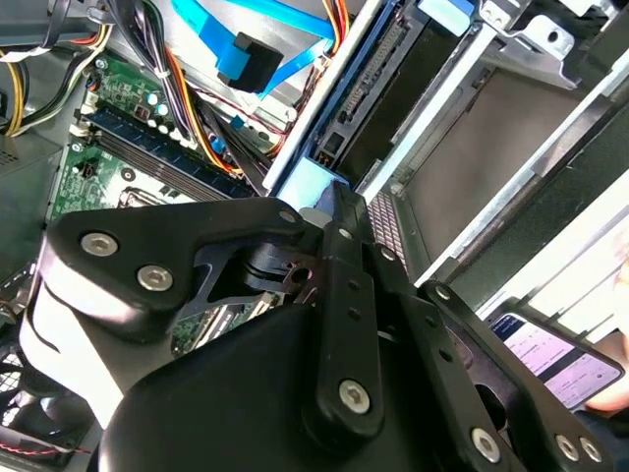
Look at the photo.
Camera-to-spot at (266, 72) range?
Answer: 11.3 centimetres.
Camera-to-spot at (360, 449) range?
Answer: 6.3 centimetres.
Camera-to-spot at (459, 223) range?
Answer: 21.0 centimetres.
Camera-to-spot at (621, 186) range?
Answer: 31.4 centimetres.
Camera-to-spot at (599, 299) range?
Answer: 36.6 centimetres.
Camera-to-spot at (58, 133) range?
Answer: 31.8 centimetres.
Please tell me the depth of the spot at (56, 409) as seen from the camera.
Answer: 28.8 centimetres.
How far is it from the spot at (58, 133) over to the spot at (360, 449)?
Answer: 35.5 centimetres.
